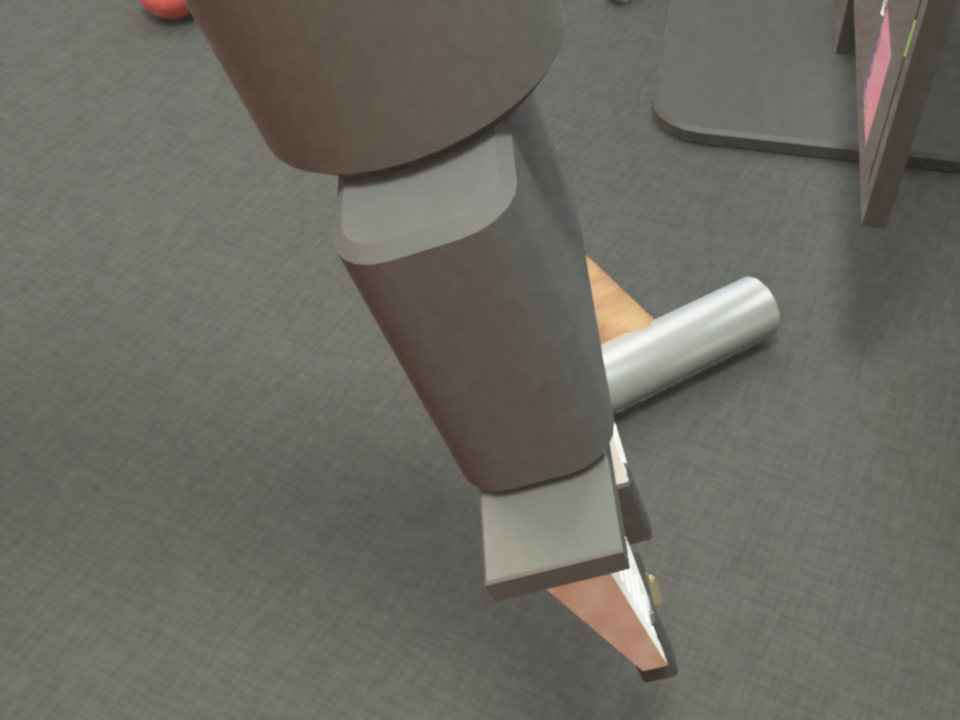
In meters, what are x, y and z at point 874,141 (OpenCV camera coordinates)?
(0.132, -0.073, 0.393)

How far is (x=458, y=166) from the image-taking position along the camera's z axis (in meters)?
0.174

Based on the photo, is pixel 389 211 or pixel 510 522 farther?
pixel 510 522

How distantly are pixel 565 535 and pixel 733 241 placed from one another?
0.359m

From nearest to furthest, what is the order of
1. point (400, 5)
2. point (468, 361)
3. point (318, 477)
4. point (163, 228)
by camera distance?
point (400, 5) → point (468, 361) → point (318, 477) → point (163, 228)

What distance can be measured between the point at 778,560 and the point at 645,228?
18.3cm

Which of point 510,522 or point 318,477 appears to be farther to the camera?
point 318,477

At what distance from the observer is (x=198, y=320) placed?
1.628ft

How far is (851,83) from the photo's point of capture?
601 millimetres

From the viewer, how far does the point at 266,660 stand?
0.385m

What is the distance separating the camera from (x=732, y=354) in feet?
1.537

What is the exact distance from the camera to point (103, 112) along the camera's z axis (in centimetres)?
60.3

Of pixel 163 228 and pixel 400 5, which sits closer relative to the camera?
pixel 400 5

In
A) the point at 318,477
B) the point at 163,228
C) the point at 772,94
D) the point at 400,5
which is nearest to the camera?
the point at 400,5

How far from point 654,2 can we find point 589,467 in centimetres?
53.1

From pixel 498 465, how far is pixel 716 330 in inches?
10.81

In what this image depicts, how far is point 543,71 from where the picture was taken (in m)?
0.178

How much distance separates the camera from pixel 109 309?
1.644ft

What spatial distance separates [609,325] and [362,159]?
0.295 m

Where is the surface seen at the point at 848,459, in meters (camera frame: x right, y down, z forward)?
(0.139, 0.037, 0.442)

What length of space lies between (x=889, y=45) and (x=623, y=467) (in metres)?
0.191

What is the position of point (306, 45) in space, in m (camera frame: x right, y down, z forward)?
(-0.024, -0.043, 0.162)

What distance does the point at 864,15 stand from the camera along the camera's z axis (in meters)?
0.459
